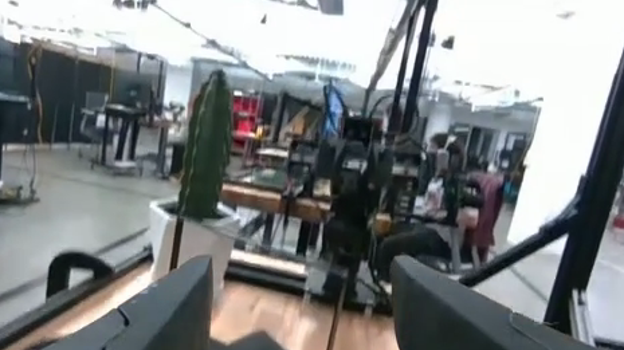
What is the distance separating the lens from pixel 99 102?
18.132 feet

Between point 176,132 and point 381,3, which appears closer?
point 381,3

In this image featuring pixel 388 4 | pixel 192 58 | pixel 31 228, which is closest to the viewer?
pixel 31 228

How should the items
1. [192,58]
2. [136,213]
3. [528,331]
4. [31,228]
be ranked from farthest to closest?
[192,58], [136,213], [31,228], [528,331]

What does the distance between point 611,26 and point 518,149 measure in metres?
1.366

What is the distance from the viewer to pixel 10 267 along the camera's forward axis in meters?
2.553

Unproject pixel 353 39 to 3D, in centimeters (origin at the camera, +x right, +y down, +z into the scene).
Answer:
(44.6, -150.2, 500.4)

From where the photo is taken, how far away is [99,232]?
3.553m

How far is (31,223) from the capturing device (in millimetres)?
3437

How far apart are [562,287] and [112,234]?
356.0 centimetres

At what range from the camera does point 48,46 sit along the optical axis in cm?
491.1

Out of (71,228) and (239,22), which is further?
(239,22)

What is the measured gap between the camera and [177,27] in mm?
5217

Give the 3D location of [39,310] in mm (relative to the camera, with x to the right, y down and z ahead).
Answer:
(-351, 174, 517)

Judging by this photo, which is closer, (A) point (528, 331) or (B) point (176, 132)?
(A) point (528, 331)

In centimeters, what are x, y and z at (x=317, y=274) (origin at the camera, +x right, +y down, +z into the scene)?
(0.9, 19.3, 83.9)

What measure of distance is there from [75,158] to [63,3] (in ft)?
6.681

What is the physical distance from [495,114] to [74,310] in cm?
508.0

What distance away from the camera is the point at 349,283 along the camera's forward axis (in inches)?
31.14

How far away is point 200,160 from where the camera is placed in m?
0.665

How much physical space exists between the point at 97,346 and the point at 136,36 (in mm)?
5948

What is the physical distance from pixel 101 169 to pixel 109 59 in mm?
1510

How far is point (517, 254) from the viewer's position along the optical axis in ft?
2.487
